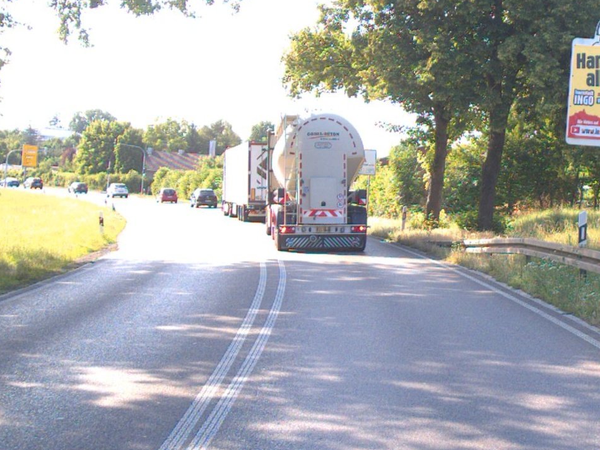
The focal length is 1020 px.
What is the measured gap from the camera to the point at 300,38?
33927 millimetres

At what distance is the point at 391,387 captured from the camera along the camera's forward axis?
842 centimetres

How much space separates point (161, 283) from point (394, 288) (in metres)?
4.23

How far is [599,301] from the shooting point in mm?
12968

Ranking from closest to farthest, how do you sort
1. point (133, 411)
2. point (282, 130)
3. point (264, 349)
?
point (133, 411) < point (264, 349) < point (282, 130)

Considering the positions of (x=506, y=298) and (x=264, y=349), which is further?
(x=506, y=298)

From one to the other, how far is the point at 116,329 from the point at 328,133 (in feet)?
55.0

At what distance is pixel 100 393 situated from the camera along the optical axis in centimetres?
819

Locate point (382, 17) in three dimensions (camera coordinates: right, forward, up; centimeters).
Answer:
(254, 3109, 608)

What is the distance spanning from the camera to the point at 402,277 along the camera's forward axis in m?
20.1

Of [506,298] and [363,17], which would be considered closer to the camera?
[506,298]

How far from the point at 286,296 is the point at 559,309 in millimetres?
4278

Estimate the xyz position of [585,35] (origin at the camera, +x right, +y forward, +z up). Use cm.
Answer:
(802, 2789, 507)

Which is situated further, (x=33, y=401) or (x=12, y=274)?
(x=12, y=274)

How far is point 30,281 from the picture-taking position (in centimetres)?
1976

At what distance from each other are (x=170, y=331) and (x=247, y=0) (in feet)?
54.0

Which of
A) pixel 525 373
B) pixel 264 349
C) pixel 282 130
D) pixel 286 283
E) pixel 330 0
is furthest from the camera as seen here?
pixel 330 0

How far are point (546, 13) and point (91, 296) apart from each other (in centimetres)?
1840

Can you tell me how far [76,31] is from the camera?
29.5 metres

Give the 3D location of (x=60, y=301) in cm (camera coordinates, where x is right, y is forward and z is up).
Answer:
(-353, 1566, -107)

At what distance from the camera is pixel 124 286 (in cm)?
1816

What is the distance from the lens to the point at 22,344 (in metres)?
11.0

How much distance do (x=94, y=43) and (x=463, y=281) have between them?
14.9m
